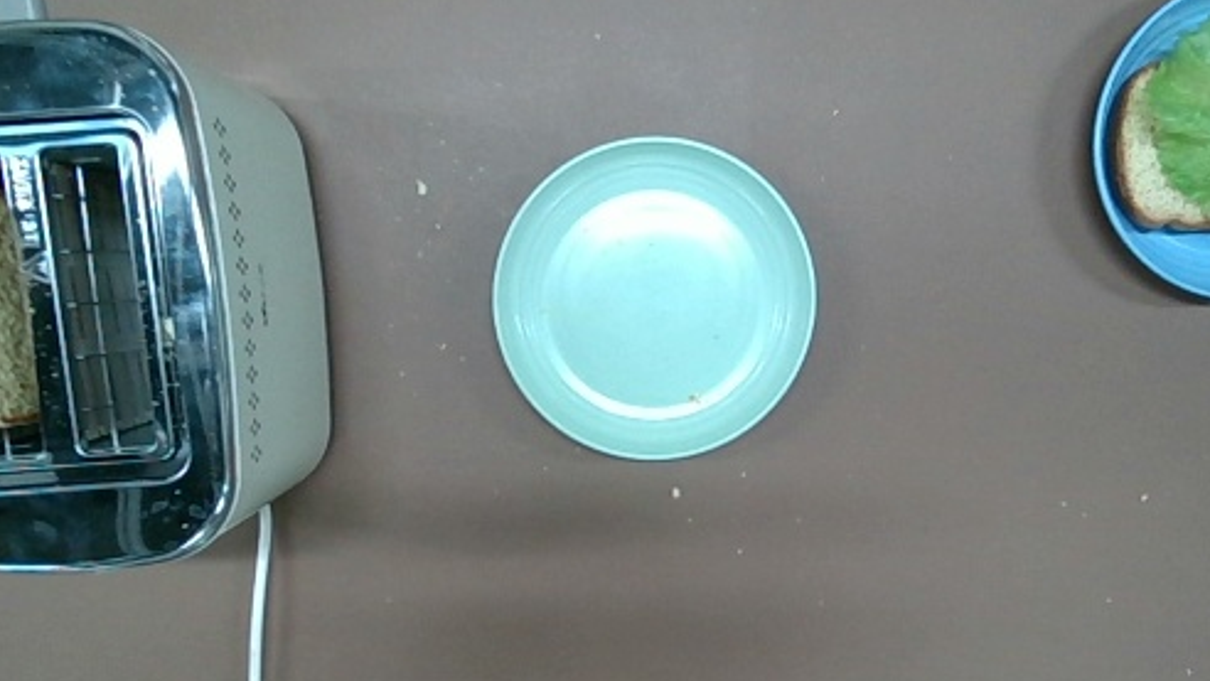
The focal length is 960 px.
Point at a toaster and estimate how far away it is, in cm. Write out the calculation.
Position in the image: (153, 183)
Edge pixels: (56, 21), (145, 562)
Apparent size = √((145 - 56)² + (562 - 21)²) = 548 px
Physical size ≈ 24.3 cm
Depth = focal length × physical size / apparent size = 960 × 24.3 / 548 = 42.6 cm
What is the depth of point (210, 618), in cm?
63.1
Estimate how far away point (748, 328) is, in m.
0.60
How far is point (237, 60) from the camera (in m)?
0.59
